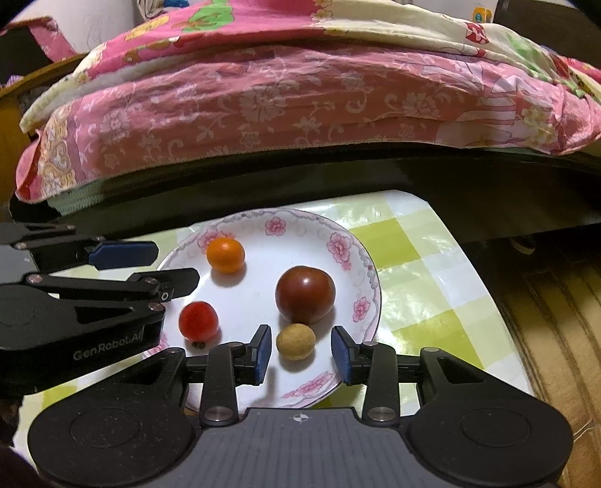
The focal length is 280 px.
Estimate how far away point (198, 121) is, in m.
0.228
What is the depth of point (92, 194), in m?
0.269
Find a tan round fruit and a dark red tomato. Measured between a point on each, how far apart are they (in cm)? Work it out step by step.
Tan round fruit: pixel (295, 342), depth: about 16.6 cm
Dark red tomato: pixel (305, 294), depth: about 17.6 cm
Difference across the image: about 2.9 cm
Depth difference = 17.6 - 16.6 = 1.0 cm
Total distance = sqrt(difference across the image^2 + depth difference^2) = sqrt(2.9^2 + 1.0^2) = 3.1 cm
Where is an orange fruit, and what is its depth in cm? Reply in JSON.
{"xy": [225, 255], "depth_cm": 22.2}
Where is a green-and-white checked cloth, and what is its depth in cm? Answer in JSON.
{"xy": [421, 263], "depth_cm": 22.8}
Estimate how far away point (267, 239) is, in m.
0.250
